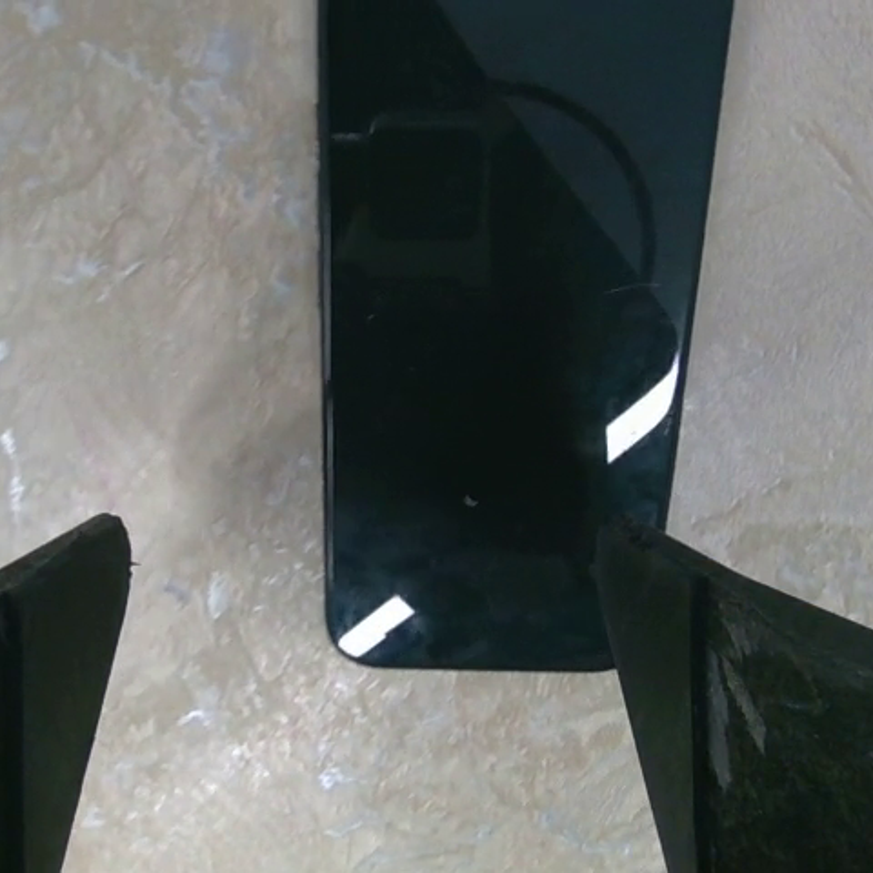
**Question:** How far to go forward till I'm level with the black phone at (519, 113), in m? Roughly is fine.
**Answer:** Around 0.06 metres forward.

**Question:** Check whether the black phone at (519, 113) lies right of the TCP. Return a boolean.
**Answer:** True

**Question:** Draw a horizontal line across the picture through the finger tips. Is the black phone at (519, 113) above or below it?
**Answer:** In the picture, the black phone at (519, 113) is above the finger tips.

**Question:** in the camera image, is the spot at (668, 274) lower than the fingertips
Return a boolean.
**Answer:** False.

